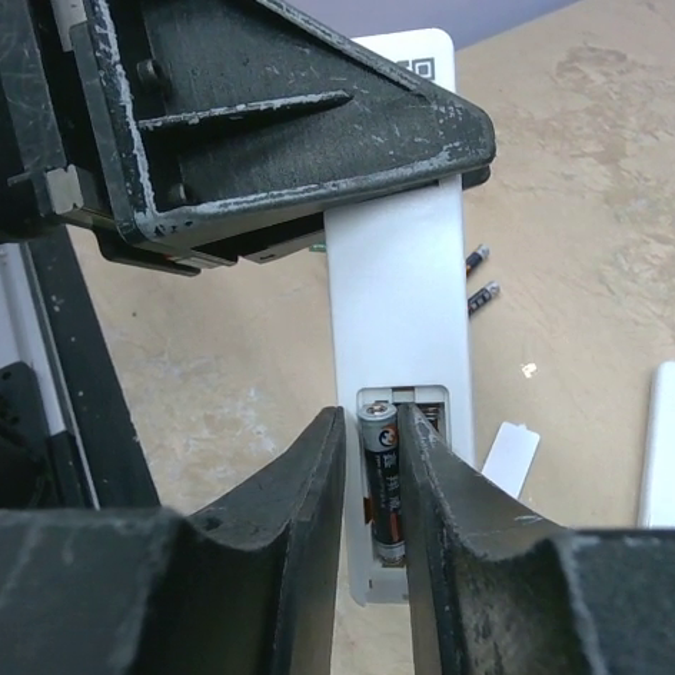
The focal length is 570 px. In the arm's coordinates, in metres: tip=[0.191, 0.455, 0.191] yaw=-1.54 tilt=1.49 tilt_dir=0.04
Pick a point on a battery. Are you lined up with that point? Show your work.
Battery: pixel (378, 418)
Spot straight below the gripper: (369, 419)
Error right in the image ≈ 0.004 m
Error up in the image ≈ -0.004 m
Image right, in the arm's axes = (cos(yaw), sin(yaw)) = (cos(-1.54), sin(-1.54)) = (0.031, -1.000)
Image up, in the arm's axes = (-sin(yaw), cos(yaw)) = (1.000, 0.031)
Move = error right · image right + error up · image up = 0.004 · (0.031, -1.000) + (-0.004) · (1.000, 0.031) = (-0.004, -0.004) m
Target = tip + move = (0.191, 0.455) + (-0.004, -0.004) = (0.187, 0.451) m
Length of the move = √((-0.004)² + (-0.004)²) = 0.006 m
Lined up (within 0.02 m)? 0.006 < 0.02, so yes
